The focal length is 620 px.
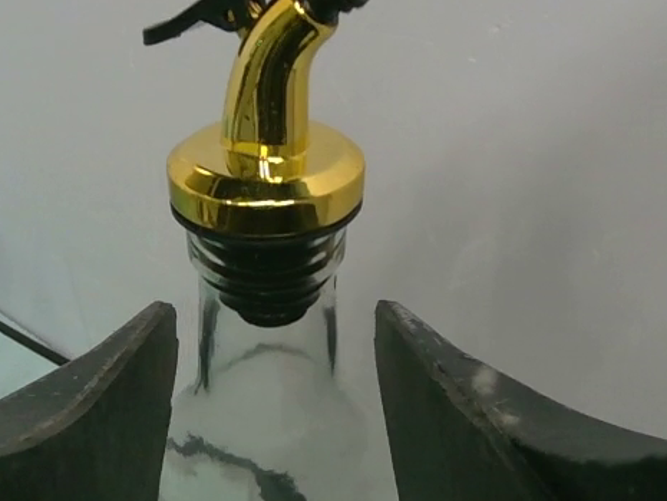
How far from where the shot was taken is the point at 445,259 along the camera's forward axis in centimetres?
30.8

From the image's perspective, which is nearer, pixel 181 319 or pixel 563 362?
pixel 563 362

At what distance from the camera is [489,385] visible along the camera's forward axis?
0.095 m

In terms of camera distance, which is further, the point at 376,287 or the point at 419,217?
the point at 376,287

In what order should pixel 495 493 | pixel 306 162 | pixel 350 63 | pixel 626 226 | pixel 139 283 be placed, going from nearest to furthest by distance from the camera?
pixel 495 493
pixel 306 162
pixel 626 226
pixel 350 63
pixel 139 283

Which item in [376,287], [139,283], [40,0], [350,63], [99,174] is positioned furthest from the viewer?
[139,283]

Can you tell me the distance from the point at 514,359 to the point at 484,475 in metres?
0.249

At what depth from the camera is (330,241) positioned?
0.109 m

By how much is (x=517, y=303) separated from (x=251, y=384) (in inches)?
7.75

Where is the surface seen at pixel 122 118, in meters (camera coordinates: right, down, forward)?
(-0.141, -0.088, 0.398)

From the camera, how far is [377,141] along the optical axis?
29.9cm

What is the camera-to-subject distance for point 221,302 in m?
0.116

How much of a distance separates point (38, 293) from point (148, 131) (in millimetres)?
298

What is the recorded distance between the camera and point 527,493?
0.062 m

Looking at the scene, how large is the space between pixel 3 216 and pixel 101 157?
204mm

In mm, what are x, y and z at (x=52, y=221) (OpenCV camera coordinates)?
(-244, -25, 515)

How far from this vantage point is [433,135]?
0.282m

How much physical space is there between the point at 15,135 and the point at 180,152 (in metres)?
0.451

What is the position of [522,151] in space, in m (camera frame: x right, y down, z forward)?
(0.078, -0.041, 0.264)

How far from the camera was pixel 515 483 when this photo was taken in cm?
6.5

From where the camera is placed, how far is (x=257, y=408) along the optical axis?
13.5 cm

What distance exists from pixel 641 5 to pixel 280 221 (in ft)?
0.596

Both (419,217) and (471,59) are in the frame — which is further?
(419,217)
